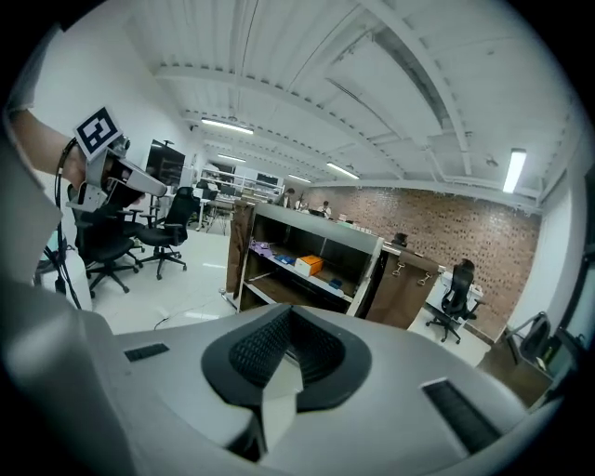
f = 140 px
Measured from the camera, point column 261, row 135 is ten feet away.
Measured from the camera, point column 269, row 125 is nine feet away.
Measured from the camera, point column 343, row 137 is eight feet away.
Measured from the camera, point column 183, row 178 is ten feet away.
Measured from the camera, point column 218, row 308 is four feet away.
Measured from the camera, point column 264, row 142 is twelve feet away.
The Euclidean distance from point column 269, row 125 to point column 343, row 137 measures six feet.
